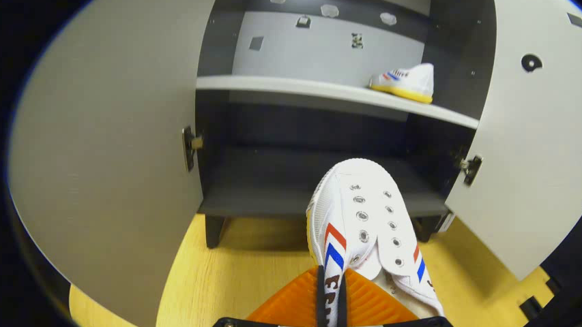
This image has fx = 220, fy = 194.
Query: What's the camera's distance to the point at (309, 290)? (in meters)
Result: 0.10
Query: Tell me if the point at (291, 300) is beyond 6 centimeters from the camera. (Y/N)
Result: Y
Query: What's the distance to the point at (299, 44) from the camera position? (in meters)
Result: 0.39
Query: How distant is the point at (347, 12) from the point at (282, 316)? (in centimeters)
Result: 53
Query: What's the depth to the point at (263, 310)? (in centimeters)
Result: 8
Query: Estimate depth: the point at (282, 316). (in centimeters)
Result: 7
